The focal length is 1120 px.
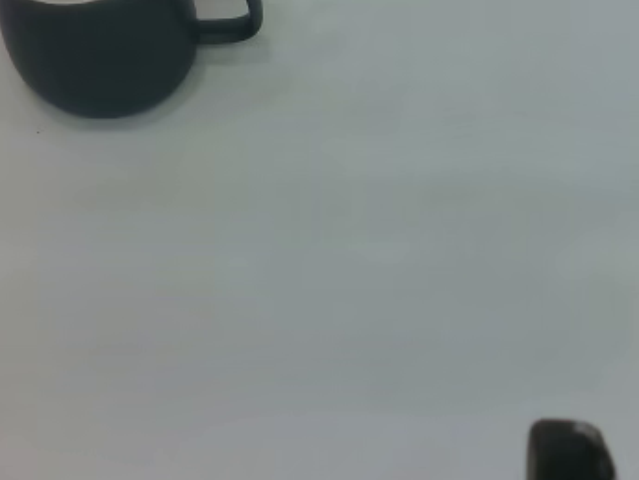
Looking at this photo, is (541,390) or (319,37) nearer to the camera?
(541,390)

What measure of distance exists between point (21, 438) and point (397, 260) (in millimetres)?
185

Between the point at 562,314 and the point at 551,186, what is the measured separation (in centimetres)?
7.1

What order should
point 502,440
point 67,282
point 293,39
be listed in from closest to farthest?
point 502,440
point 67,282
point 293,39

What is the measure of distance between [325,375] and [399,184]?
4.25 inches

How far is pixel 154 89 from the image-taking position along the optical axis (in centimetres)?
57.9

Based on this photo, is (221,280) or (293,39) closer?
(221,280)

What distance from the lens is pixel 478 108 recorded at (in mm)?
581

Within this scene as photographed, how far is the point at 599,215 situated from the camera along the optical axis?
0.547m

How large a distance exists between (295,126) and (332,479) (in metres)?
0.186

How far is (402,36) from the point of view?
1.991ft

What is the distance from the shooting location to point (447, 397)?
0.503 m

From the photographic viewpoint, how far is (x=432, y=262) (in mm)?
537

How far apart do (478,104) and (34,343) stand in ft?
0.817

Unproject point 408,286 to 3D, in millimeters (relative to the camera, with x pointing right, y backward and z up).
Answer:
(42, -531, -22)

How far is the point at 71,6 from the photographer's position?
51.4cm

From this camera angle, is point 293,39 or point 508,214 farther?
point 293,39

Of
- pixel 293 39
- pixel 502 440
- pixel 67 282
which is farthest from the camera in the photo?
pixel 293 39

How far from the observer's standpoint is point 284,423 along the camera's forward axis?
0.500 m

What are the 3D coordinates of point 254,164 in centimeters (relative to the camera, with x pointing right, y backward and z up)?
(-3.3, -56.8, 3.8)

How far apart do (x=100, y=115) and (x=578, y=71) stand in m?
0.251

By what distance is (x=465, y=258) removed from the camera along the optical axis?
1.763 feet

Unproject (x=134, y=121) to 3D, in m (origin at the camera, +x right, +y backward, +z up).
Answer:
(-0.095, -0.583, 0.061)
